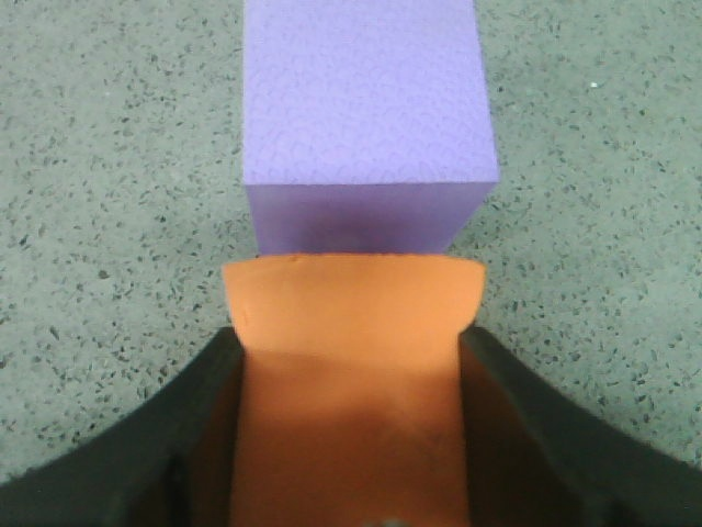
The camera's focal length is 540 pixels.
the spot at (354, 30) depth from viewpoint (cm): 14
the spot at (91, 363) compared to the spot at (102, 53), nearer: spot at (91, 363)
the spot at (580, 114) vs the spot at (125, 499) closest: spot at (125, 499)
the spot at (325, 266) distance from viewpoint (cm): 11
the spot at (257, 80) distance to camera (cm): 13
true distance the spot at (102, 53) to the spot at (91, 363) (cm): 11
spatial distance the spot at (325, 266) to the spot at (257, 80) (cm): 5
